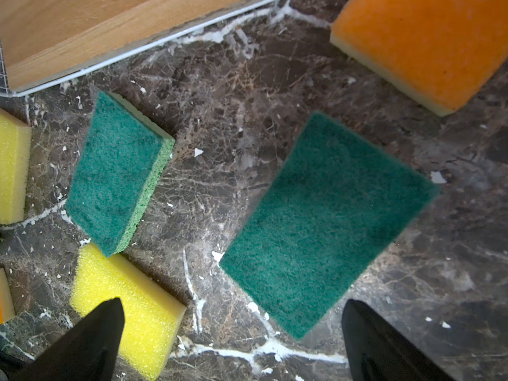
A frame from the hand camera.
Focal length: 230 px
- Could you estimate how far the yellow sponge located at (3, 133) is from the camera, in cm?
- Around 25.3 centimetres.
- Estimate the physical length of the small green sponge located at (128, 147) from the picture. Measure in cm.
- Around 12.0 centimetres, longest side.
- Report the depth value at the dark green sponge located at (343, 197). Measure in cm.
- It's 13.0 centimetres away.
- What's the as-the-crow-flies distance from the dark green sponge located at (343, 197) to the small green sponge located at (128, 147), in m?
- Roughly 0.158 metres.
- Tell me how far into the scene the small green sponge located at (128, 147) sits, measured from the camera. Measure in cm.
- The camera is 18.6 centimetres from the small green sponge located at (128, 147).
